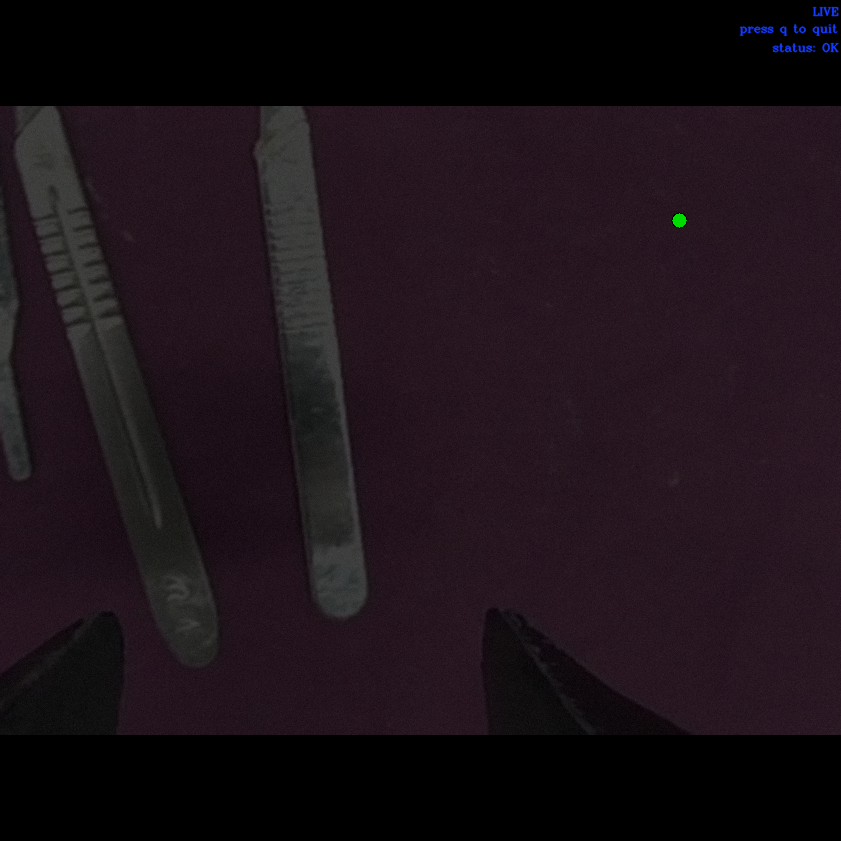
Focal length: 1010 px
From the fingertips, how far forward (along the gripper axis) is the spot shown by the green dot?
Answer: 75 millimetres
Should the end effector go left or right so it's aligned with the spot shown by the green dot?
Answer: right
